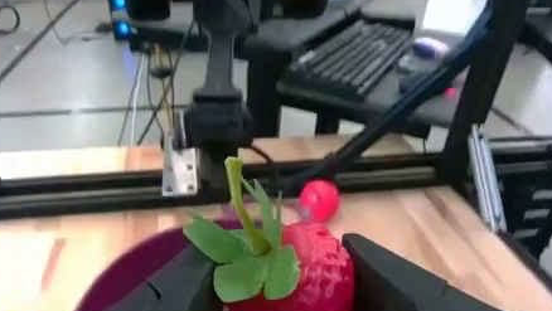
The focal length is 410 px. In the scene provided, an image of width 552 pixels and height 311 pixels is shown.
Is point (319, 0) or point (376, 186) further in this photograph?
point (376, 186)

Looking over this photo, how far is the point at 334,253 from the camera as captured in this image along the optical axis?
0.314ft

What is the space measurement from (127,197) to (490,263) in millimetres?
491

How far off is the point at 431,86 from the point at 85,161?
0.542 meters

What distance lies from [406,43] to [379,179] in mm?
497

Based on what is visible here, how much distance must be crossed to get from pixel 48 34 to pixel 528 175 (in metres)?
4.547

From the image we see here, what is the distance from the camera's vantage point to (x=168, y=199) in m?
0.573

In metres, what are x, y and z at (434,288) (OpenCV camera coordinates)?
(0.028, 0.024, 0.074)

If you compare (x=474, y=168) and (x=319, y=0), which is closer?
(x=319, y=0)

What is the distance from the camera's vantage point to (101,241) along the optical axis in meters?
0.511

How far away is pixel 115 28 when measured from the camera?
404.7cm

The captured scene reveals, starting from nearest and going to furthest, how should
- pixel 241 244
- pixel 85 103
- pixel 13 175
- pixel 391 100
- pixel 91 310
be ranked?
pixel 241 244 < pixel 91 310 < pixel 13 175 < pixel 391 100 < pixel 85 103

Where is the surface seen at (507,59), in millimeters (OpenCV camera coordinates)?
(301, -124, 560)

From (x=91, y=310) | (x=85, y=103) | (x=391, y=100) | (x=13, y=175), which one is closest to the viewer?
(x=91, y=310)

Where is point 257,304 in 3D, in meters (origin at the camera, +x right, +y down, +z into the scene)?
(-0.004, 0.033, 0.088)

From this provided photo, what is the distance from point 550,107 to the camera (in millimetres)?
3294

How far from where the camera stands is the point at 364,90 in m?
0.760

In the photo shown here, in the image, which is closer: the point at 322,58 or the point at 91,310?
the point at 91,310

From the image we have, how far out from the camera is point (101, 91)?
3.072 metres

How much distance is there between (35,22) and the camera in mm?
4270

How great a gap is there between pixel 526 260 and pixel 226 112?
429 millimetres

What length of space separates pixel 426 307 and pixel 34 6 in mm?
5674

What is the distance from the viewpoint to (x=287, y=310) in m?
0.087
